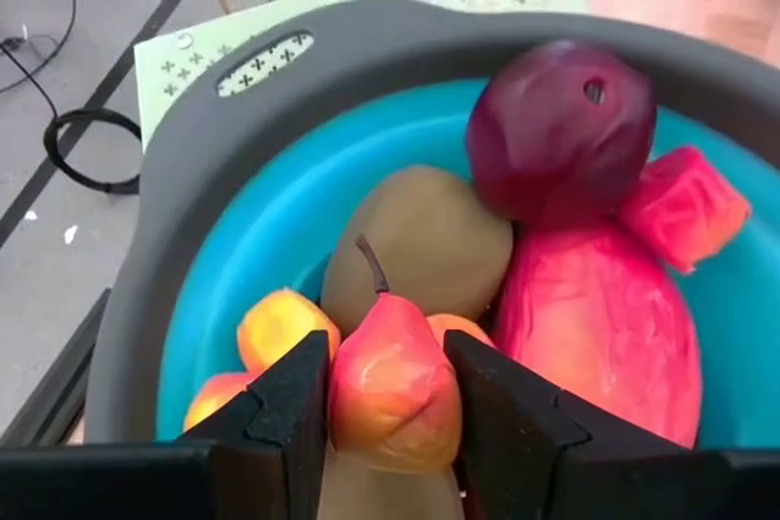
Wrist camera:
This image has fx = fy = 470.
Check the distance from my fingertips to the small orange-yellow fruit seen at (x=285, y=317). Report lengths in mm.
37
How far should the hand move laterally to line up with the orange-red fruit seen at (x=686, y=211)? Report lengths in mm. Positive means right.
+77
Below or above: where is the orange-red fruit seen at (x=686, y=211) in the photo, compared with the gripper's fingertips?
above
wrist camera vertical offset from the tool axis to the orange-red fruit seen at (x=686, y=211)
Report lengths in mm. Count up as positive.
+28
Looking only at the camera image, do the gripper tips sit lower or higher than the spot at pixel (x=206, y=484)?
higher
